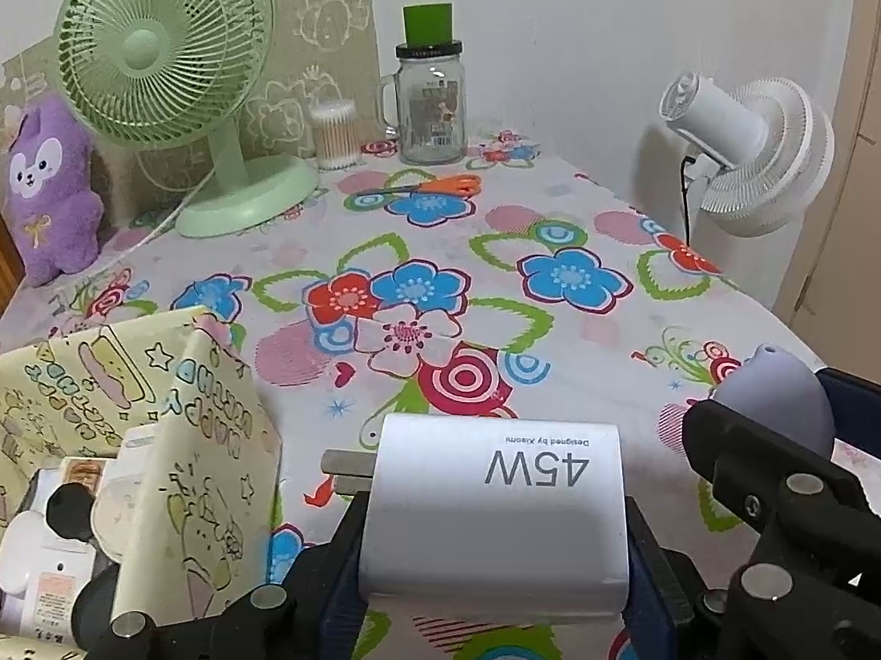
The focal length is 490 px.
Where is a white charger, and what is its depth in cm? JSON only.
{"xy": [491, 518], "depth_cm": 9.9}
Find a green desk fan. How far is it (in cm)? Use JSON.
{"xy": [162, 34], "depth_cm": 24.8}
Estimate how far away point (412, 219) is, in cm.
42.3
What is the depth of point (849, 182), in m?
0.886
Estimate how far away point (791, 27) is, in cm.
68.0
